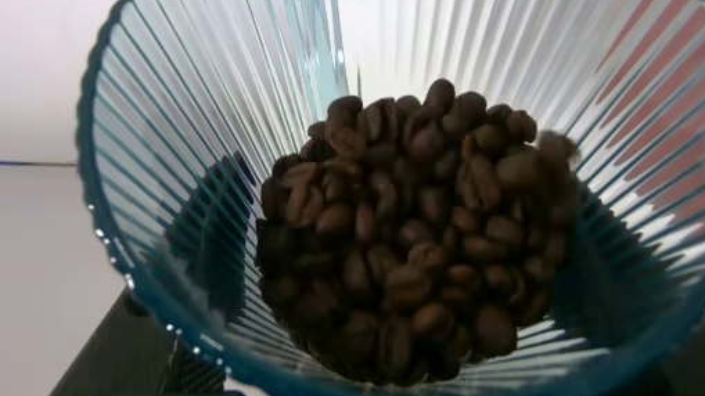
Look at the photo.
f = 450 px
The spot at (43, 281) — depth?
1: 0.39 m
2: 0.25 m
1
Compute the depth of the spot at (47, 141) in camera coordinates.
1: 1.04 m
2: 1.63 m
3: 0.66 m
4: 0.42 m
4
depth from camera for the spot at (29, 333)
1: 0.37 m
2: 0.62 m
1
Camera distance of the spot at (17, 67)?
1: 0.35 m
2: 0.53 m
1
The spot at (72, 306) or the spot at (21, 31): which one is nearer the camera?
1: the spot at (21, 31)
2: the spot at (72, 306)
1
I want to know how far the spot at (4, 103) is from the camera.
1: 0.37 m
2: 0.24 m
1
